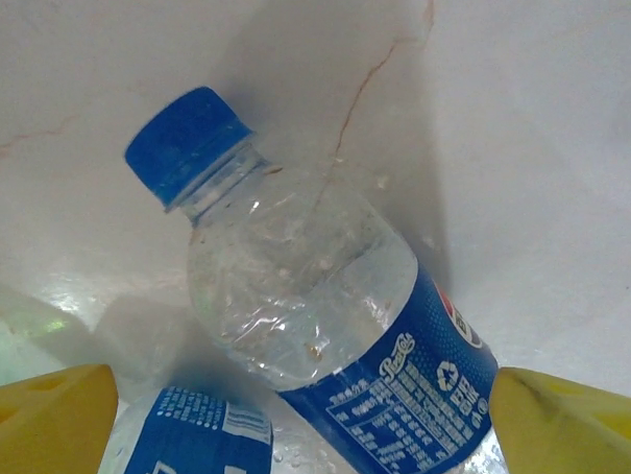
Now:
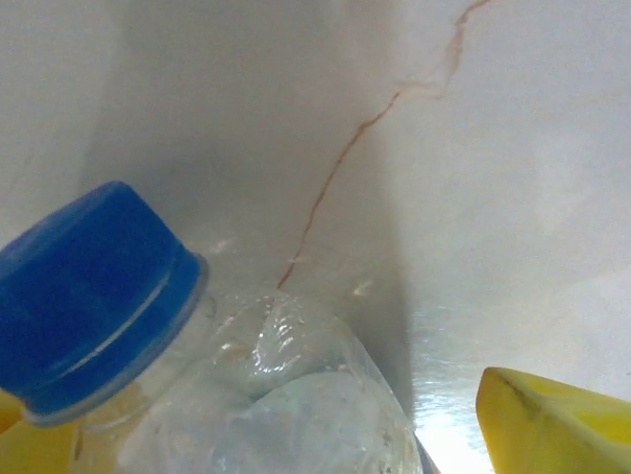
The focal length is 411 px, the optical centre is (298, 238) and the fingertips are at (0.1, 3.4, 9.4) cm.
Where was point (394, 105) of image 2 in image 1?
[391, 56]
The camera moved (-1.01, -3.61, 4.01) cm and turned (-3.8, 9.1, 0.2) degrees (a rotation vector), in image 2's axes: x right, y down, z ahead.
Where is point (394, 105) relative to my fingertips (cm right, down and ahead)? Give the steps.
Match in image 1: (391, 56)
Lens distortion: small
Without the rotation = (391, 56) rotated by (3.8, -9.1, -0.2) degrees = (325, 27)
Shift in y = 27 − 105 = -78 px
Pixels from centre = 27 − 238 = -211 px
Depth = (focal length × move down − pixels from centre × move ahead) / shift = (411 × (-3.61) − (-211) × 4.01) / (-78) = (-1483.71 − (-846.11)) / (-78) = -637.6 / (-78) = 8.2 cm
Right of the camera = (x − centre x) × depth / focal length = (394 − 298) × 8.2 / 411 = 1.9 cm
Down from the camera = (y − centre y) × depth / focal length = (105 − 238) × 8.2 / 411 = -2.7 cm
Offset = (right, down, depth) − fingertips = (1.9, -2.7, 8.2) − (0.1, 3.4, 9.4) = (1.8, -6.1, -1.2) cm
Between the fingers? no
